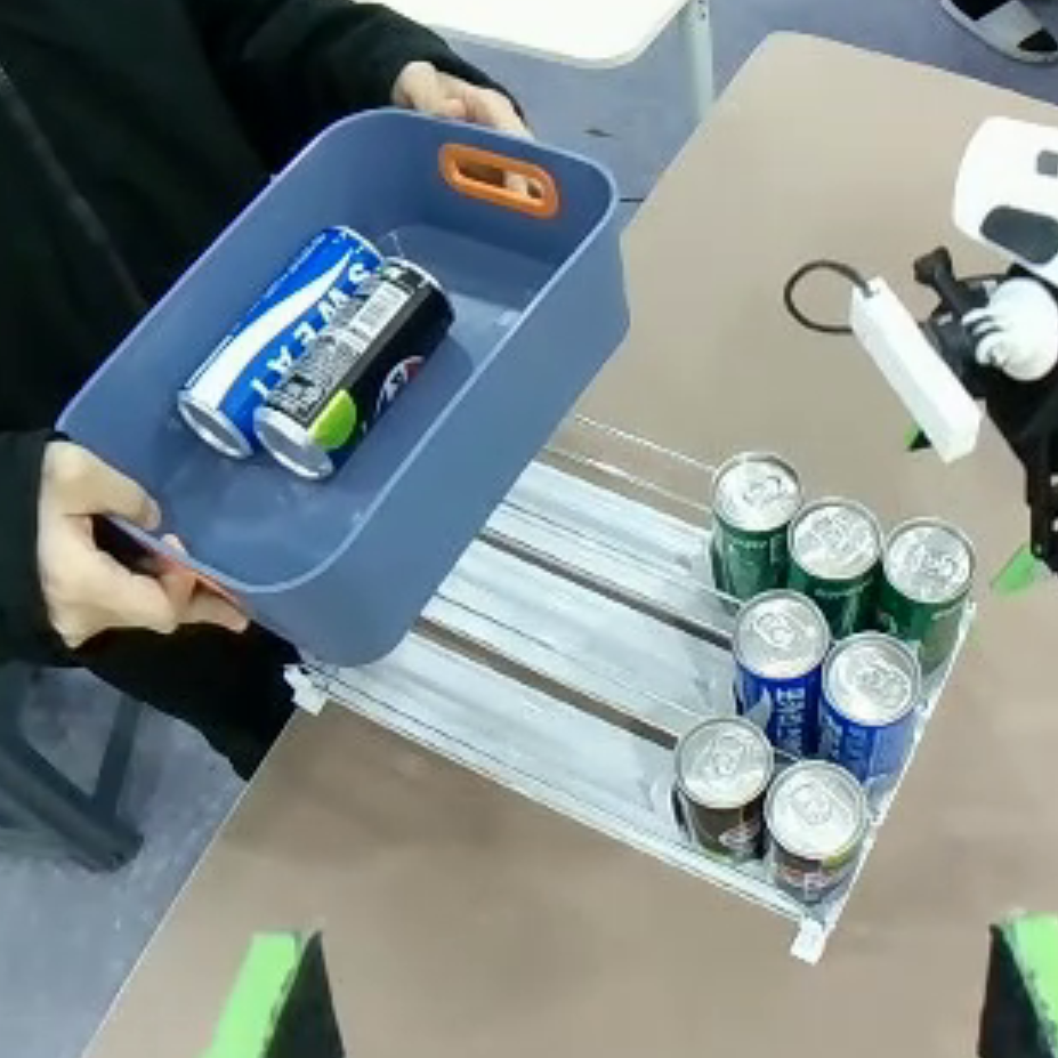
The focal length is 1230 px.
### Answer up or down. In the frame, which way is the orange handle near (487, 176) from the dark can near (371, 350)?
Up.

### Going from the blue can near (220, 402) to the orange handle near (487, 176), what are the camera-frame left/right, up/down and forward/back distances?
Right: 12.5 centimeters, up: 13.2 centimeters and forward: 6.5 centimeters.

### On screen, must the rack near (570, 648) move down or up to reach the dark can near (371, 350)?
Up.

### Determine if the dark can near (371, 350) sits right or left of the rack near (570, 648) in the picture.
Left.

### With an aperture of 10 centimeters, is the gripper wide enough for the dark can near (371, 350)? True or false?
True.

